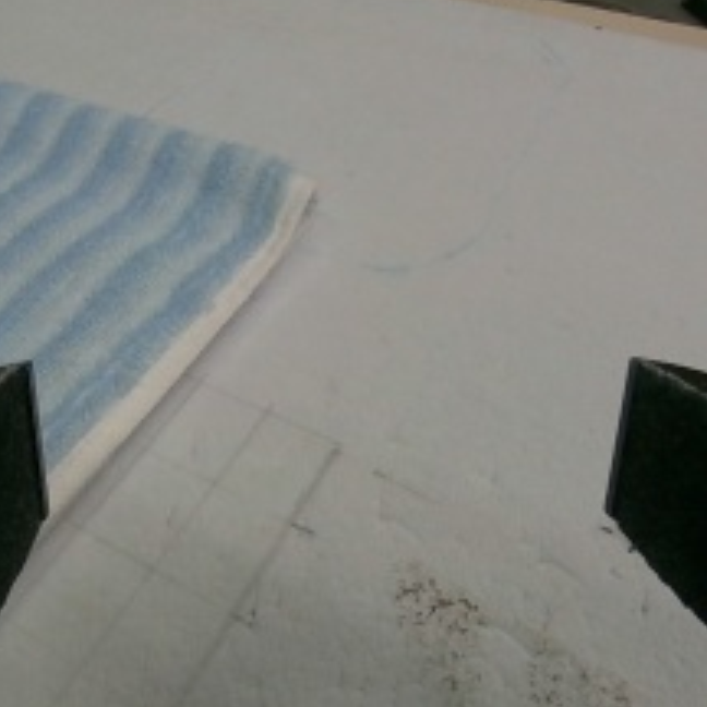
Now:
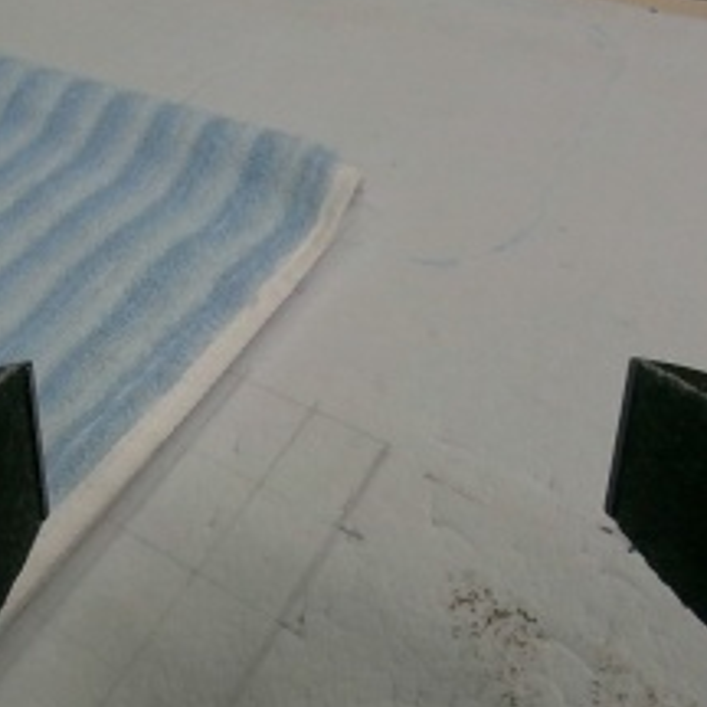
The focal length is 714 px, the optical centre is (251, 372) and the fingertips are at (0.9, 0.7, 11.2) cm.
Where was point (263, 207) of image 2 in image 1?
[221, 217]
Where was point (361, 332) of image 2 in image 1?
[314, 336]
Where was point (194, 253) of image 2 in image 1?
[153, 262]
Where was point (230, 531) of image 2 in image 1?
[186, 529]
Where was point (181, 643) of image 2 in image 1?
[138, 637]
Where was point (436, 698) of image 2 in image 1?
[382, 684]
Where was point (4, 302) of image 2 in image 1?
out of view
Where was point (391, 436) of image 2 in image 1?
[341, 436]
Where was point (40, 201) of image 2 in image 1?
[3, 212]
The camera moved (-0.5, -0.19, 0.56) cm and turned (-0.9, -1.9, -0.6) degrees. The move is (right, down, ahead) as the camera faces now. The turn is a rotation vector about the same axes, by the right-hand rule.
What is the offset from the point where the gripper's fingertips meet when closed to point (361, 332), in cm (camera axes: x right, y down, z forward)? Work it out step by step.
In image 1: (314, 336)
Lens distortion: small
Without the rotation = (314, 336) rotated by (0.9, 1.9, 0.6) degrees = (338, 325)
Disparity in x = 338 - 361 = -23 px
Pixels from centre = 338 - 251 = 87 px
Depth = (focal length * move right - pixels from centre * move ahead) / disparity = (714 * (-0.5) - 87 * 0.56) / (-23) = (-357 - 48.72) / (-23) = -405.72 / (-23) = 17.6 cm
Right of the camera = (x - centre x) * depth / focal length = (361 - 251) * 17.6 / 714 = 2.7 cm
Down from the camera = (y - centre y) * depth / focal length = (332 - 372) * 17.6 / 714 = -1.0 cm
Offset = (right, down, depth) - fingertips = (2.7, -1.0, 17.6) - (0.9, 0.7, 11.2) = (1.8, -1.7, 6.4) cm
Between the fingers? no
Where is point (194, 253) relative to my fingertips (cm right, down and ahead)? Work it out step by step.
In image 1: (153, 262)
Lens distortion: small
Without the rotation = (153, 262) rotated by (0.9, 1.9, 0.6) degrees = (178, 250)
Disparity in x = 178 - 194 = -16 px
Pixels from centre = 178 - 251 = -73 px
Depth = (focal length * move right - pixels from centre * move ahead) / disparity = (714 * (-0.5) - (-73) * 0.56) / (-16) = (-357 - (-40.88)) / (-16) = -316.12 / (-16) = 19.8 cm
Right of the camera = (x - centre x) * depth / focal length = (194 - 251) * 19.8 / 714 = -1.6 cm
Down from the camera = (y - centre y) * depth / focal length = (253 - 372) * 19.8 / 714 = -3.3 cm
Offset = (right, down, depth) - fingertips = (-1.6, -3.3, 19.8) - (0.9, 0.7, 11.2) = (-2.5, -4.0, 8.6) cm
Between the fingers? no
